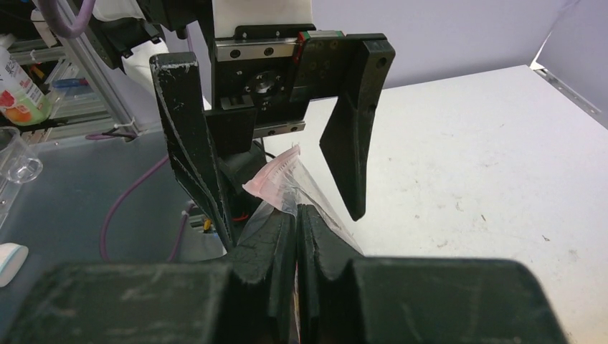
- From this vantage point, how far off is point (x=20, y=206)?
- Approximately 0.611 metres.
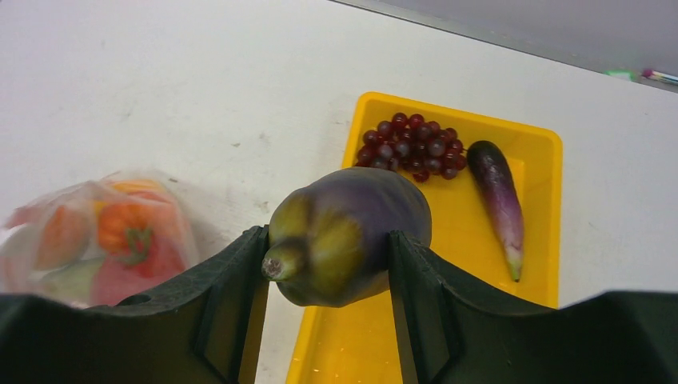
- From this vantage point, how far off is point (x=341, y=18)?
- Approximately 0.539 metres.
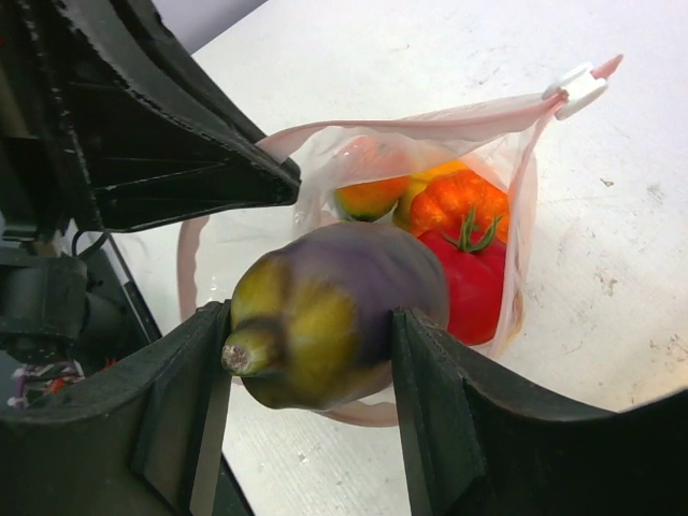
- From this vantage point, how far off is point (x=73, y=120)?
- Approximately 0.136 metres.
